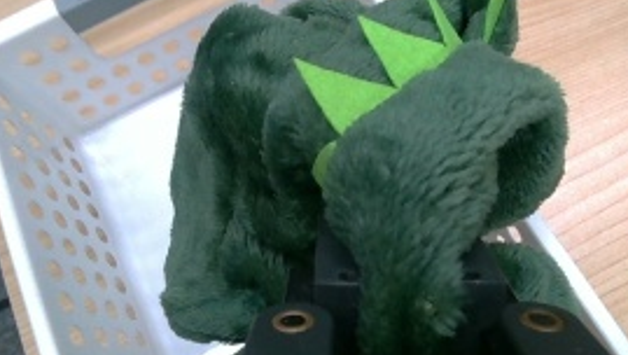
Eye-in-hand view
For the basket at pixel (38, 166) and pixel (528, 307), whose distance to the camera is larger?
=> Comparing how far the basket at pixel (38, 166) and pixel (528, 307) are from the camera, the farther is the basket at pixel (38, 166).
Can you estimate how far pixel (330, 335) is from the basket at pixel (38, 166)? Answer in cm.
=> Straight-line distance, the basket at pixel (38, 166) to pixel (330, 335): 20.6 cm.
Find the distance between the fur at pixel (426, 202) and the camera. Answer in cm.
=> Along the camera's viewing axis, the fur at pixel (426, 202) is 8.0 cm out.
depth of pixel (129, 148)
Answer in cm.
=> Along the camera's viewing axis, pixel (129, 148) is 28.4 cm out.
